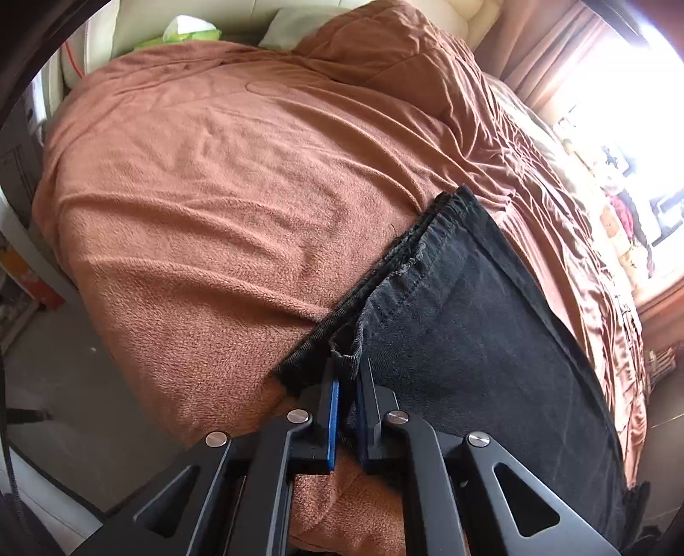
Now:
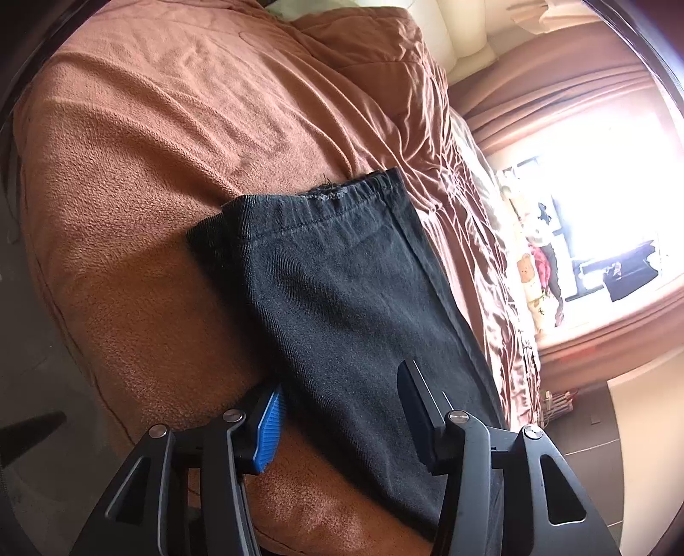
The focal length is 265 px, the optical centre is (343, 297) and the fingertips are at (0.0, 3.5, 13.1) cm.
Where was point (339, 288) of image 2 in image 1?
[432, 363]
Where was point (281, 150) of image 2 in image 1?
[341, 219]
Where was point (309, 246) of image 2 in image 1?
[397, 335]
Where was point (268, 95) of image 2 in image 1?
[305, 151]
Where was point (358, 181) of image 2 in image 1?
[432, 216]
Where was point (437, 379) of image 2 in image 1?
[543, 396]
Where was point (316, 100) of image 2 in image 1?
[355, 133]
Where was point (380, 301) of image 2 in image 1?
[478, 349]
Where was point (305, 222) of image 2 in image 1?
[390, 312]
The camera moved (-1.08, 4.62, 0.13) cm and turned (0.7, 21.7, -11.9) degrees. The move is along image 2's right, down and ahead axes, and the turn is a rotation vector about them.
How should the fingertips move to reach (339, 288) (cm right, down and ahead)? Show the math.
Match in image 1: (432, 363)
Lens distortion: small
Without the rotation = (432, 363) rotated by (-0.7, -21.7, 11.9) degrees = (314, 370)
Disparity in y = 370 - 288 = 82 px
Pixels from centre = 370 - 297 = 73 px
Depth = (focal length × move down - pixels from centre × move ahead) / disparity = (265 × 4.62 - 73 × 0.13) / 82 = (1224.3 - 9.49) / 82 = 1214.81 / 82 = 14.8 cm
Right of the camera = (x - centre x) × depth / focal length = (339 - 343) × 14.8 / 265 = -0.2 cm
Down from the camera = (y - centre y) × depth / focal length = (288 - 297) × 14.8 / 265 = -0.5 cm
Offset = (right, down, depth) - fingertips = (-0.2, -0.5, 14.8) - (0.0, 3.5, 13.1) = (-0.2, -4.0, 1.7) cm
Would closing now pinch that exact spot? no
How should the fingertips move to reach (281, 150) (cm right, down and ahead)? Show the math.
Match in image 1: (341, 219)
Lens distortion: too large to triangulate
Depth ≈ 16.0 cm
Right of the camera ≈ -4.3 cm
Down from the camera ≈ -10.2 cm
Offset = (right, down, depth) - fingertips = (-4.3, -10.2, 16.0) - (0.0, 3.5, 13.1) = (-4.3, -13.7, 2.9) cm
Would closing now pinch that exact spot? no
